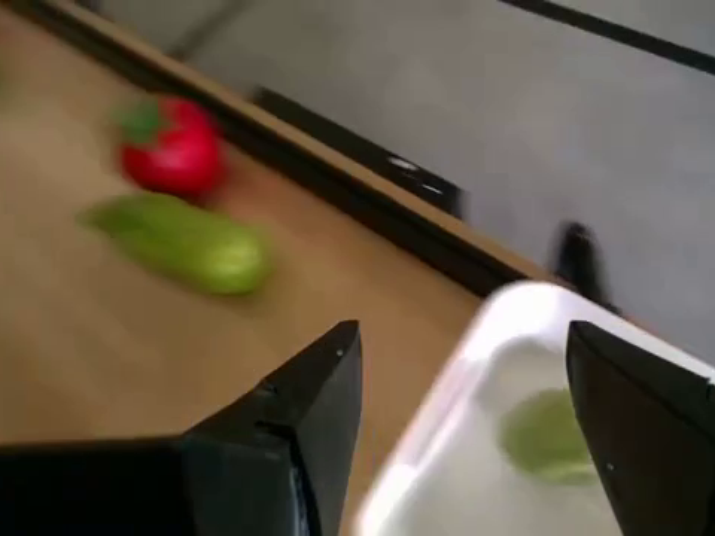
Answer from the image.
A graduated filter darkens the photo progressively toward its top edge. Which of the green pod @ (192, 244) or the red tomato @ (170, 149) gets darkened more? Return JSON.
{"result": "the red tomato"}
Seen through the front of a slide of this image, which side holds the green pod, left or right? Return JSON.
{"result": "left"}
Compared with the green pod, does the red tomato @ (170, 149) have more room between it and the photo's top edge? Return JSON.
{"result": "no"}
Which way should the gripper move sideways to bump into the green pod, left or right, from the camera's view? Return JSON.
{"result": "left"}
